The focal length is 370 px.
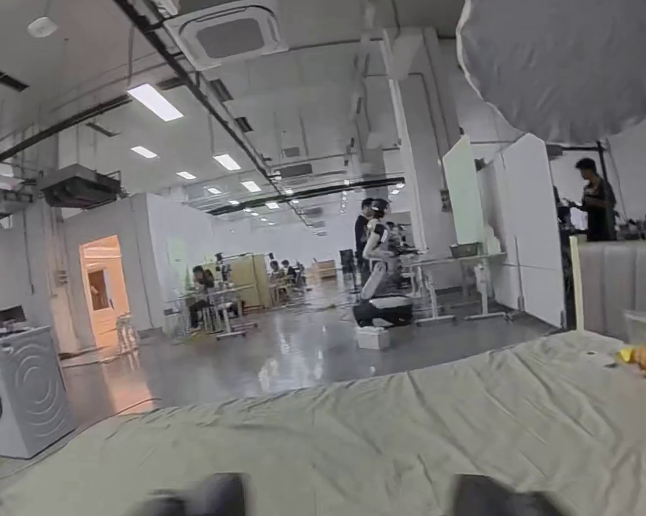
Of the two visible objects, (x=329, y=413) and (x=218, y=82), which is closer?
(x=329, y=413)

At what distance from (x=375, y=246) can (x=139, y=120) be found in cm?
590.7

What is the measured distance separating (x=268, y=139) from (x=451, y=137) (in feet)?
14.124

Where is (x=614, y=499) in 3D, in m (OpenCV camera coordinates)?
(0.451, 0.356, 0.362)

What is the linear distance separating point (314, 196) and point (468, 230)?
13.525 feet

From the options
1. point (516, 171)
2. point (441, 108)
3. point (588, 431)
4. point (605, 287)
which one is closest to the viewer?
point (588, 431)

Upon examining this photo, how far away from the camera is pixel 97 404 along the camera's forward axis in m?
3.065

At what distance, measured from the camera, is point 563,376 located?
2.863 ft

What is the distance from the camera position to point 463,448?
2.121 feet

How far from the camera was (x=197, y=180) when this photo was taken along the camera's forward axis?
326.07 inches

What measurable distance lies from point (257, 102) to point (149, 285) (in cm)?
460.7

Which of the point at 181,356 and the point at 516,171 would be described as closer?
the point at 516,171

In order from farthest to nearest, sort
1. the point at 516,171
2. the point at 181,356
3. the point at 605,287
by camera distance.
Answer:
the point at 181,356 → the point at 516,171 → the point at 605,287

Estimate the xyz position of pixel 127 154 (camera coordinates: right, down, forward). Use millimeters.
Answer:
(-4351, -2429, 7491)

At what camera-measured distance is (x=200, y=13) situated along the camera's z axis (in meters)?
2.804

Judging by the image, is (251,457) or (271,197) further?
(271,197)

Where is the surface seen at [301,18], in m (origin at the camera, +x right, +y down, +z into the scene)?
(-0.425, -4.193, 5.664)

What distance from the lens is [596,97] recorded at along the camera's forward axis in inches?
43.54

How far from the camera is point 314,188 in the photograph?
819.1cm

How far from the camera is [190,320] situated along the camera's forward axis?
6.784 m

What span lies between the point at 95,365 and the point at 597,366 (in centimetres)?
624.0

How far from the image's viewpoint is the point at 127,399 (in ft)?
10.344

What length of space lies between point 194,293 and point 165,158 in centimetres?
347.5
